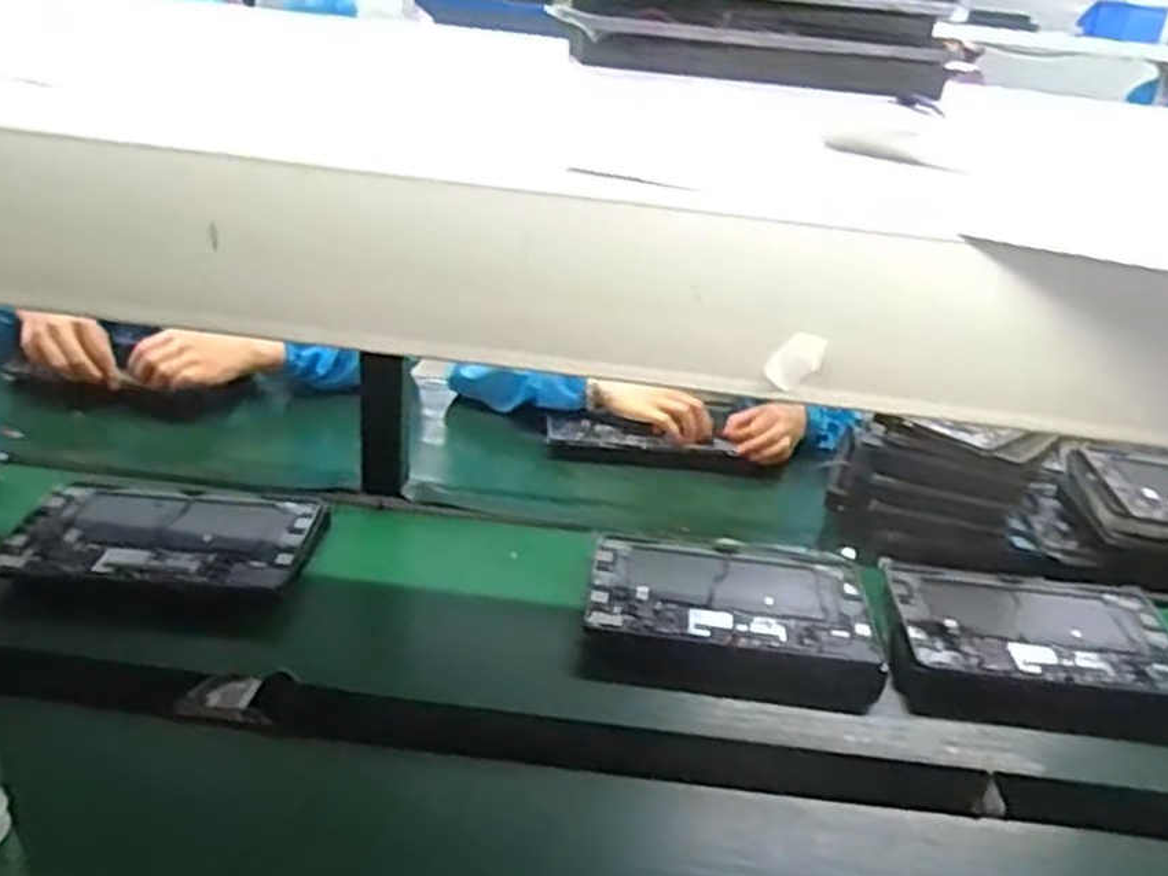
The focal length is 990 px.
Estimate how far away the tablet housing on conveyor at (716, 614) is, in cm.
91.3
